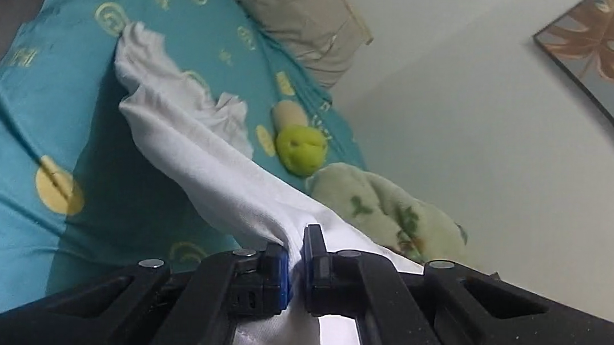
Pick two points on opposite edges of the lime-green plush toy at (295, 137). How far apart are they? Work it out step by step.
Actual size ≈ 9.4 cm
Edges: (277, 153), (310, 126)
Size in the image = √((310 - 277)² + (153 - 126)²) = 43 px
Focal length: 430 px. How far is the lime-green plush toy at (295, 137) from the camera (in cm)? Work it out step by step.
Distance from the camera = focal length · actual size / size in the image = 430 · 9.4 / 43 = 94.0 cm
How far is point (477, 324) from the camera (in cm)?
6.7
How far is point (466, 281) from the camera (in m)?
0.089
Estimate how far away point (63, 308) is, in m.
0.072
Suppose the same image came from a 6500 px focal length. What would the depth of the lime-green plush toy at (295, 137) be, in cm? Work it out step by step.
Distance from the camera = focal length · actual size / size in the image = 6500 · 9.4 / 43 = 1420.9 cm
